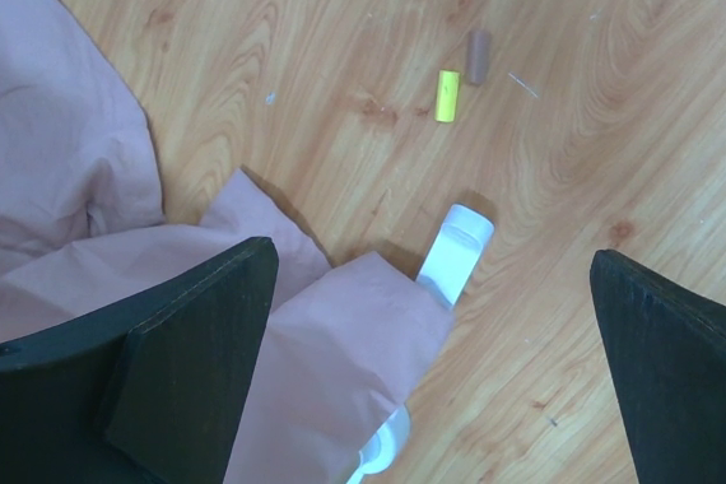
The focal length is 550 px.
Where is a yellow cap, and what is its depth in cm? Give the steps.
Location: (447, 77)
Endpoints: (443, 121), (450, 70)
Size in the image = √((450 - 443)² + (121 - 70)²) = 51 px
Real size ≈ 3.0 cm
Distance = focal length × real size / size in the image = 550 × 3.0 / 51 = 32.4 cm
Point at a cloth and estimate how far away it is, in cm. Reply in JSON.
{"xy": [27, 234], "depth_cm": 40.8}
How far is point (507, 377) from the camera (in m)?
0.37
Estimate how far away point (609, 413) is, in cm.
34.9
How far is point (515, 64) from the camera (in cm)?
32.5
